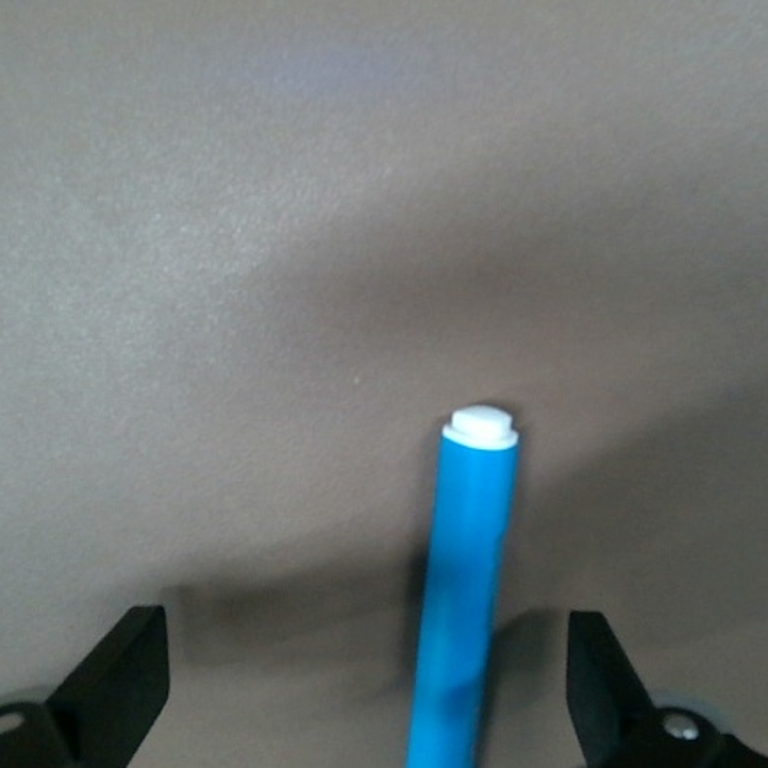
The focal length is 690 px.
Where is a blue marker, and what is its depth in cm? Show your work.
Position in the image: (468, 607)
Edge pixels: (423, 600), (494, 608)
Size in the image = √((494 − 423)² + (608 − 600)²) = 71 px
Actual size ≈ 1.5 cm
Depth = focal length × actual size ÷ size in the image = 690 × 1.5 ÷ 71 = 14.6 cm
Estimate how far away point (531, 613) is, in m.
0.155
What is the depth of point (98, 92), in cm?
13.7
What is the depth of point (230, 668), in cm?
15.7
